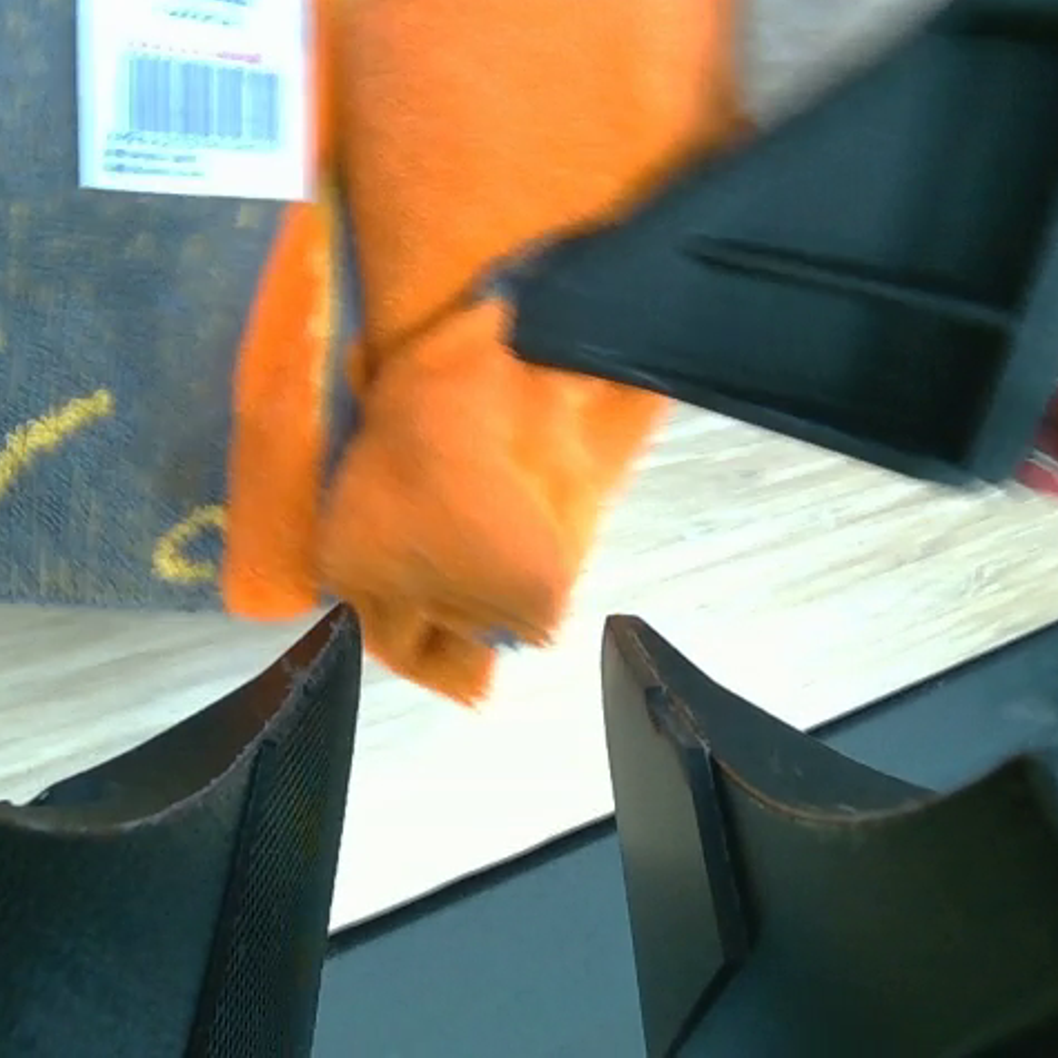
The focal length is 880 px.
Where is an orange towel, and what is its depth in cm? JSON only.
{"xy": [500, 121], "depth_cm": 15.5}
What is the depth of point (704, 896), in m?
0.083
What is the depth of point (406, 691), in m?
0.200
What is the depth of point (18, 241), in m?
0.144
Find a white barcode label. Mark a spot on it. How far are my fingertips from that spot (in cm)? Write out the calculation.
Where the fingertips would meet: pixel (490, 635), depth: about 14.9 cm
White barcode label: pixel (192, 76), depth: about 15.0 cm
Ahead = object depth - fingertip depth = 15.0 - 14.9 = 0.1 cm
Right of the fingertips: about -5.1 cm
Down from the fingertips: about -9.6 cm
Distance = sqrt(ahead^2 + right^2 + down^2) = sqrt(0.1^2 + (-5.1)^2 + (-9.6)^2) = 10.9 cm
